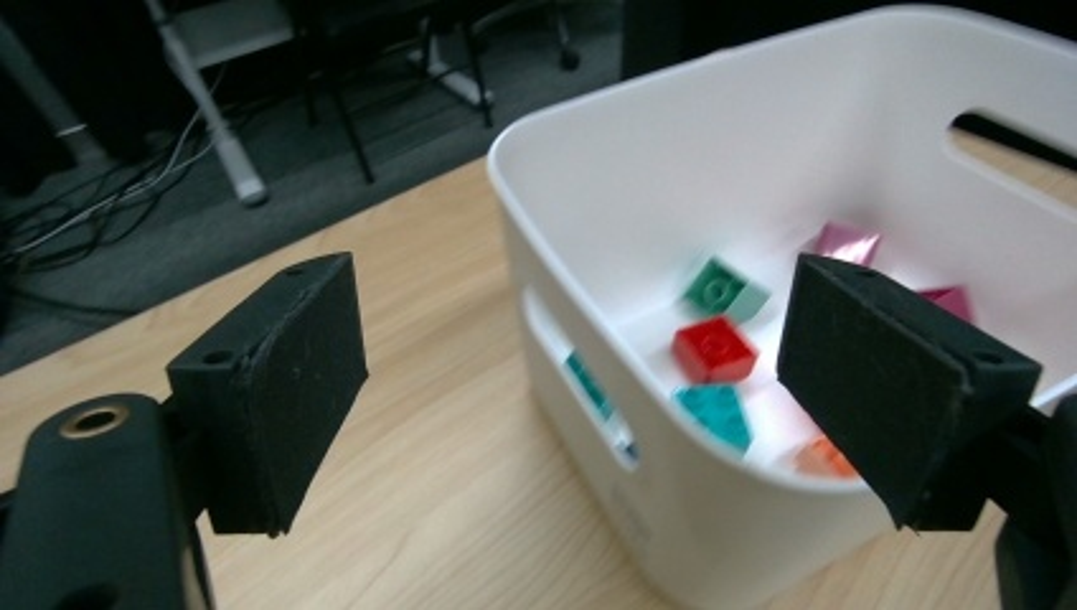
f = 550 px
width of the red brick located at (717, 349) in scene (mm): 43
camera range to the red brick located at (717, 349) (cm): 29.0
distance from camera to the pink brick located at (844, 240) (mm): 330
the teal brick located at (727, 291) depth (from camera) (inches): 12.4
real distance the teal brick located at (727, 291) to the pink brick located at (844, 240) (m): 0.083
